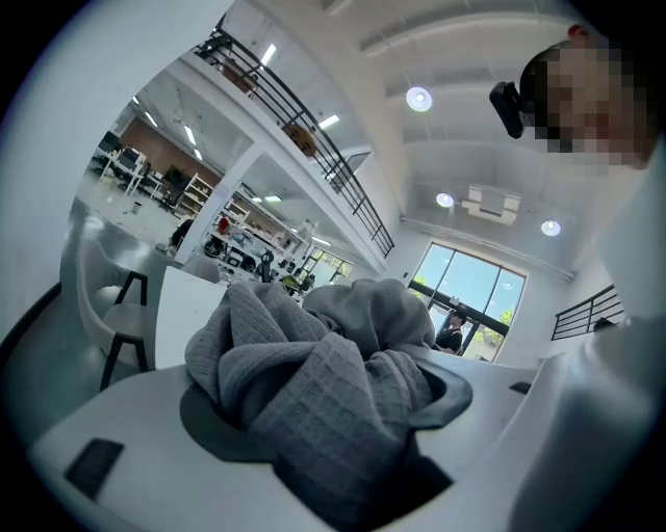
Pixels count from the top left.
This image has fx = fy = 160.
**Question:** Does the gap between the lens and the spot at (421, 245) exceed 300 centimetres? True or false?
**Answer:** true

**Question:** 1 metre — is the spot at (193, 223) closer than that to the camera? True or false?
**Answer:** false

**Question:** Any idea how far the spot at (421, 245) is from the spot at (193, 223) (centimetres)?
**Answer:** 669.3 centimetres

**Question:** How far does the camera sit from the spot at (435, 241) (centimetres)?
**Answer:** Somewhere near 533.0 centimetres.

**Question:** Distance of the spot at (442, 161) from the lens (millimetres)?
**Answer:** Roughly 3691 millimetres.

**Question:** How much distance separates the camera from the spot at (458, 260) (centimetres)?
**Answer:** About 471.4 centimetres.

